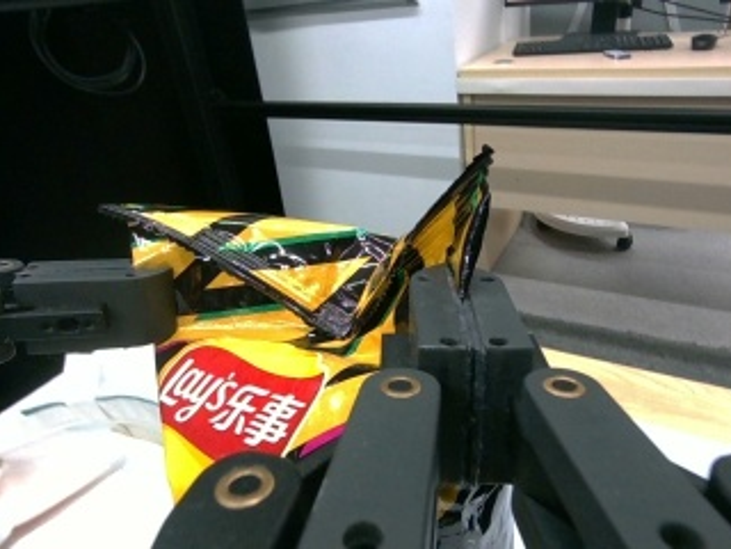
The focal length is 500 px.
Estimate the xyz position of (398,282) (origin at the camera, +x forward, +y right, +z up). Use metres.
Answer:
(0.151, 0.010, -0.002)

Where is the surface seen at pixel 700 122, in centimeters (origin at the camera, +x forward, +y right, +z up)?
(86.8, 62.3, 28.4)

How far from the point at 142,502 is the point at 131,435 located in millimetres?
54

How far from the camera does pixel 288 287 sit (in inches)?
6.67

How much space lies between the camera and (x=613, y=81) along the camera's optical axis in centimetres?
113.7

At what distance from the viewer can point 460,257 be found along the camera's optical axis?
0.346 feet

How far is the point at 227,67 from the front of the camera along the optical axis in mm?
1431

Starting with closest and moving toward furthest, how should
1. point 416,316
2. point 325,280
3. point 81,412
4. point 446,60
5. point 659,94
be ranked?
point 416,316 → point 325,280 → point 81,412 → point 659,94 → point 446,60

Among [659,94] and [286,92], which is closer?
[659,94]

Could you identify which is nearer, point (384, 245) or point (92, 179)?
point (384, 245)

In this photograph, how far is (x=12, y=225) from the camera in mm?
1322

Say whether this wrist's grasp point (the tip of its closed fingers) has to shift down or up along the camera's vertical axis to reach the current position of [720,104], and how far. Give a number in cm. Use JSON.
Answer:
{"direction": "up", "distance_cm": 39.2}

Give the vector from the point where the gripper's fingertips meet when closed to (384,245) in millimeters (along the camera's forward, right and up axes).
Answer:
(70, -11, 17)

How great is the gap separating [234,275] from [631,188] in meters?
1.376

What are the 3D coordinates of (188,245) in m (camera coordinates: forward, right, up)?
(0.166, -0.057, 0.009)

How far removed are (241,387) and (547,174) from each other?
1.404 m

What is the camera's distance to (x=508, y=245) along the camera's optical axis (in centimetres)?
194.2

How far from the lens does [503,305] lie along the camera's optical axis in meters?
0.092

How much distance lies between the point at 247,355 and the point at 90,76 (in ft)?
4.967

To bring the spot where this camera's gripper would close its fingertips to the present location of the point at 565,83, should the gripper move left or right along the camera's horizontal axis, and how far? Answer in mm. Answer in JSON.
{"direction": "right", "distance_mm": 482}

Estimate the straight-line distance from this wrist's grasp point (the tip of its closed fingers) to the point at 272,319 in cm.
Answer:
7.7

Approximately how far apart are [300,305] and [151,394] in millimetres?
446

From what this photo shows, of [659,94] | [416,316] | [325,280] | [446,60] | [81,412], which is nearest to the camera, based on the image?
[416,316]

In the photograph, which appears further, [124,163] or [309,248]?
[124,163]

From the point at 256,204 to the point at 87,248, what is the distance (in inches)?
19.47

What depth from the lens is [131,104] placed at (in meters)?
1.458

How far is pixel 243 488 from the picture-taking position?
56mm
